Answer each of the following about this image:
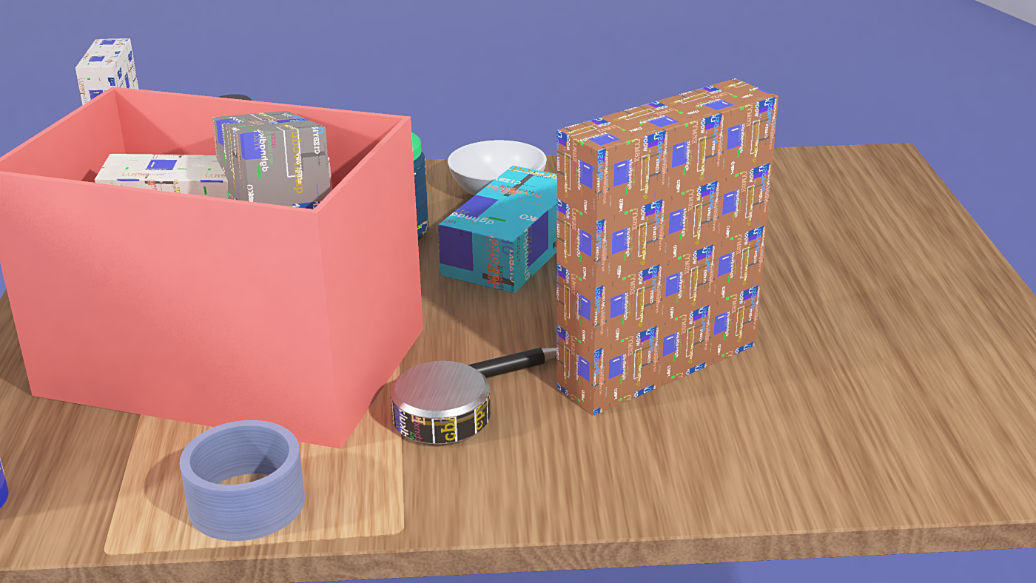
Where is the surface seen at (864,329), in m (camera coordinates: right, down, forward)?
(0.333, 0.037, 1.240)

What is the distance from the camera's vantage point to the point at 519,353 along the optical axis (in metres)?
1.18

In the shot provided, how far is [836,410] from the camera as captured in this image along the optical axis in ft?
3.69

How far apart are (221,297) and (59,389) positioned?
0.21 m

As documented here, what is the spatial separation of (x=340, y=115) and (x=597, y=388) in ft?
1.10

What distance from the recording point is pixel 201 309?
1054mm

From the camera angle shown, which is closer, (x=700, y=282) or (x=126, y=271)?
(x=126, y=271)

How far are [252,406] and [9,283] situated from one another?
9.21 inches

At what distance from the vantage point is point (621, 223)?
1045 mm

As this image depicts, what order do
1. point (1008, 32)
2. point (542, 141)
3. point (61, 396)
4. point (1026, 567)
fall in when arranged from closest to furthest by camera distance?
point (61, 396) < point (1026, 567) < point (542, 141) < point (1008, 32)

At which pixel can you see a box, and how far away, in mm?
(273,158), 1039 mm

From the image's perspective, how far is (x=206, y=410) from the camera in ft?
3.63

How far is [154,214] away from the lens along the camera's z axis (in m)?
1.02

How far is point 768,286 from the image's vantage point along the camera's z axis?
1.31m

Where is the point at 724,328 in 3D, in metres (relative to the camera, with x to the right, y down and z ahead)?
(0.189, 0.034, 1.179)

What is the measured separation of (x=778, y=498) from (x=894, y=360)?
0.24m

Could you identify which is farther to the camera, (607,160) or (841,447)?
(841,447)

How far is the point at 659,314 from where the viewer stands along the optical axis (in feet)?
3.67
